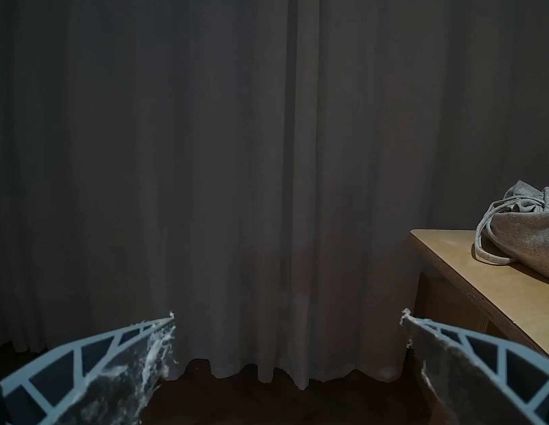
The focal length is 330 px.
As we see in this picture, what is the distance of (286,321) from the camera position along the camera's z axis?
115.8 centimetres

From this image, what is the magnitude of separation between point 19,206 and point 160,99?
0.67 meters

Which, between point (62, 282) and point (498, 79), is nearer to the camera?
point (498, 79)

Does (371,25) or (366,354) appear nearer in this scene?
(371,25)

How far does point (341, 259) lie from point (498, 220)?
0.71 metres

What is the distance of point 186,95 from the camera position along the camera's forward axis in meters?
1.03

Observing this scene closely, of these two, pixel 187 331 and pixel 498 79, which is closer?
pixel 498 79

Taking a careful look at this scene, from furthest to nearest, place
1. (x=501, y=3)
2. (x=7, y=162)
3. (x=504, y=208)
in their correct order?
(x=7, y=162), (x=501, y=3), (x=504, y=208)

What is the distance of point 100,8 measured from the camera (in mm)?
959

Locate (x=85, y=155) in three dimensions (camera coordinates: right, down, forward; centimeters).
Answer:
(-61.3, -18.6, 105.4)

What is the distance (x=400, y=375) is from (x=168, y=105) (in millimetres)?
1276

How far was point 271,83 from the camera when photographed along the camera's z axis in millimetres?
978

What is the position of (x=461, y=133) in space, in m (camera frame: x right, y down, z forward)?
(0.612, -0.265, 1.024)

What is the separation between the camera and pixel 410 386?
114.0 centimetres

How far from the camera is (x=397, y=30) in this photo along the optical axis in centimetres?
96.0

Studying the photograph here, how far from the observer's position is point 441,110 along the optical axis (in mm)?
1010

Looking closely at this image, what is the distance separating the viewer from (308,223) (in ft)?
3.45

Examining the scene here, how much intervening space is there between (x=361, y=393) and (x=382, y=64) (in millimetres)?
1122

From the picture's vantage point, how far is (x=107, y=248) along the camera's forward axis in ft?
3.66

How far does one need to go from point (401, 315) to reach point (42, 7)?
1.62 metres

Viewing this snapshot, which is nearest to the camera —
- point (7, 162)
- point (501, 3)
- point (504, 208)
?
point (504, 208)

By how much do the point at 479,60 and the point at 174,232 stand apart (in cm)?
114.3

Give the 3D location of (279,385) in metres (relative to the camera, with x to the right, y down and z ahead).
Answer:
(0.013, 0.638, 1.161)
